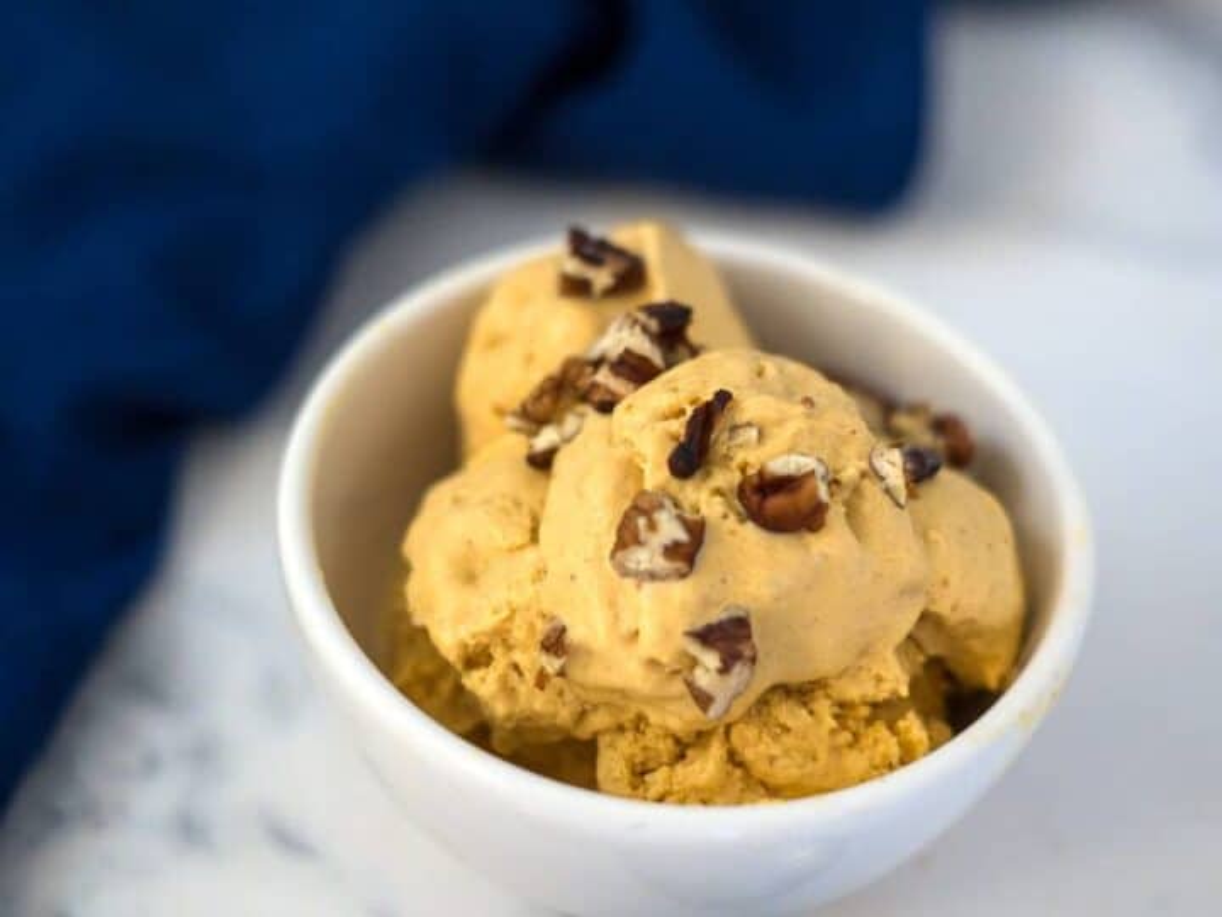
<question>I want to know how far the pumpkin ice cream near (691, 551) is from the camera. A rough figure will do.</question>
<answer>About 0.31m.</answer>
<question>Find the true width of the pecan piece near (720, 661). A rough figure will do.</question>
<answer>About 0.01m.</answer>
<question>What does the bowl interior near (786, 320) measure across? A rough figure will do.</question>
<answer>About 0.10m.</answer>
<question>The pumpkin ice cream near (691, 551) less wide than 0.1m? Reply YES or NO.</question>
<answer>YES.</answer>
